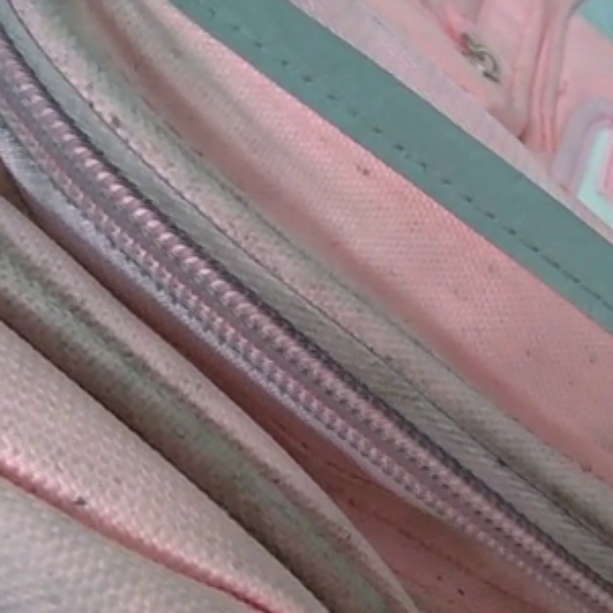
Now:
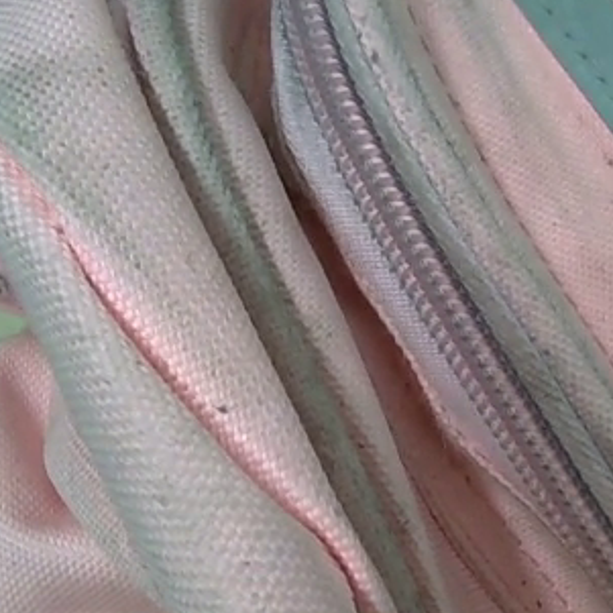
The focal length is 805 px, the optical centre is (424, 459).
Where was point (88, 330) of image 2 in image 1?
moved
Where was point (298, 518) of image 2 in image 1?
moved
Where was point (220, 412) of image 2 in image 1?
moved
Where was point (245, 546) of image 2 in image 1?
moved
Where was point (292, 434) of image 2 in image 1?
moved
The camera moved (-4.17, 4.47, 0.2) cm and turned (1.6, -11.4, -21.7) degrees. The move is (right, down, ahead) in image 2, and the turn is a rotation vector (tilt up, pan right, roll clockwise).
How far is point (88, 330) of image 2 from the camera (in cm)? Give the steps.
In image 1: it moved, so can't triangulate
Depth ≈ 7.4 cm
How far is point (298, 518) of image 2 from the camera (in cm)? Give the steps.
In image 1: it moved, so can't triangulate
Depth ≈ 7.9 cm
